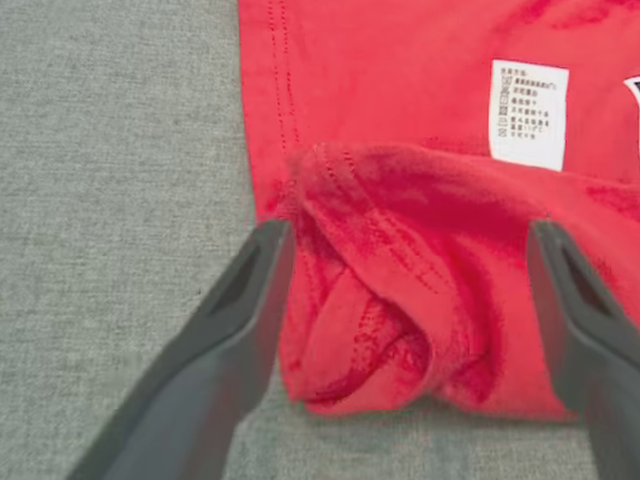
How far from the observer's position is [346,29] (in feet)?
0.746

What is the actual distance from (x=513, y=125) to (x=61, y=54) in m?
0.167

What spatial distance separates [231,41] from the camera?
0.229 metres

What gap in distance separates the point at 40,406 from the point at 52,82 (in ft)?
0.376

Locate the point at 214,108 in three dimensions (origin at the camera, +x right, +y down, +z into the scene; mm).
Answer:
(-36, -47, 210)

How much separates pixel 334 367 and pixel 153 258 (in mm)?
65

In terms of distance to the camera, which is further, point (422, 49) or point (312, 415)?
point (422, 49)

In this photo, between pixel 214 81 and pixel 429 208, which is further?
pixel 214 81

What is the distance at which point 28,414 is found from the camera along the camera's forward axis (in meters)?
0.156

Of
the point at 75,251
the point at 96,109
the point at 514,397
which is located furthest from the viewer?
the point at 96,109

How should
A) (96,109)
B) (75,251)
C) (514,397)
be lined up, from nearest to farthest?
(514,397)
(75,251)
(96,109)

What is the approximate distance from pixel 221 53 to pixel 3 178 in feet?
0.284

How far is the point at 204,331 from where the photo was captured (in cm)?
8.3

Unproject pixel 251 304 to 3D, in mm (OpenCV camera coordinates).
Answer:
(-9, 9, 86)

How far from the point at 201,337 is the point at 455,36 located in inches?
7.29

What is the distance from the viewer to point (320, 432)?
15.5 centimetres

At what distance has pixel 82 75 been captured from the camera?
8.49 inches

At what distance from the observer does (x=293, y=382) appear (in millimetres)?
153

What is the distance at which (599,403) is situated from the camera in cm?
7.3

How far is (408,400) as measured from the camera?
14.5cm

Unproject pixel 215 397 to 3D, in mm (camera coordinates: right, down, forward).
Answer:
(-13, 20, 76)

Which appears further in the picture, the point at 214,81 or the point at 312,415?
the point at 214,81

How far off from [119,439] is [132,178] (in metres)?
0.135
